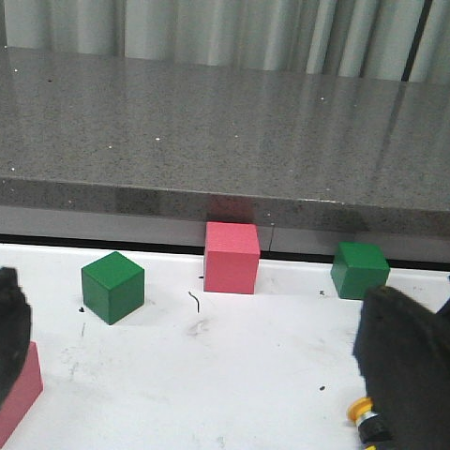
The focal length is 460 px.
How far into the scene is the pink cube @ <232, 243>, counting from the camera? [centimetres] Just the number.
52.0
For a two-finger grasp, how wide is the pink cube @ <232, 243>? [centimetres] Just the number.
5.9
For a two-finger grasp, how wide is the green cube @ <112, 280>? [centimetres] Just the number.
7.4
